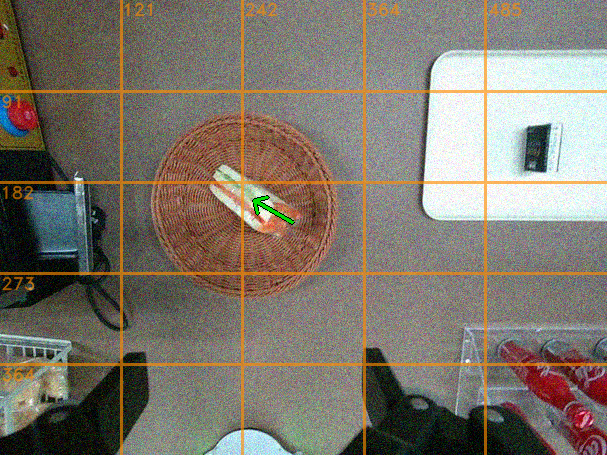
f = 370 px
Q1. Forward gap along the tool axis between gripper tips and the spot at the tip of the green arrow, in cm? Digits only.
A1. 36.3

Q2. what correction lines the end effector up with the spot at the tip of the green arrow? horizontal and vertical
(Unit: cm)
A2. 5.8 left, then 3.7 up

